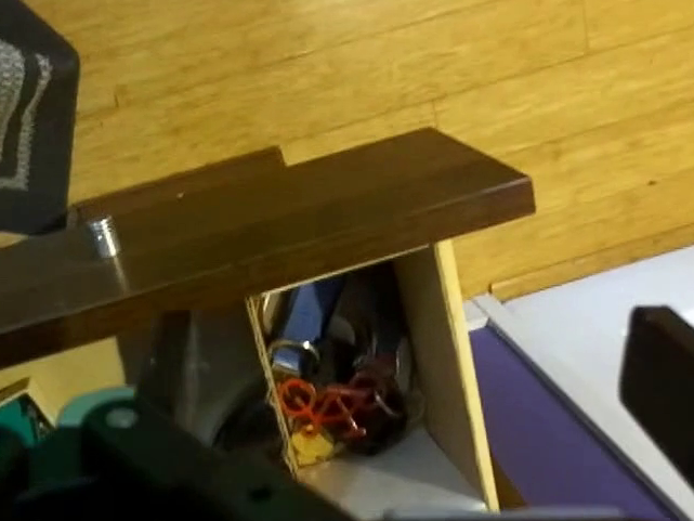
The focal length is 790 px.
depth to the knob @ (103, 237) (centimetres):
32.7
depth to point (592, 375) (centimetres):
130.9
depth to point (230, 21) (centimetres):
131.3
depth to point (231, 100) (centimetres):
136.1
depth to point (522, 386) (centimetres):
130.8
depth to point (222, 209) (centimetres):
35.1
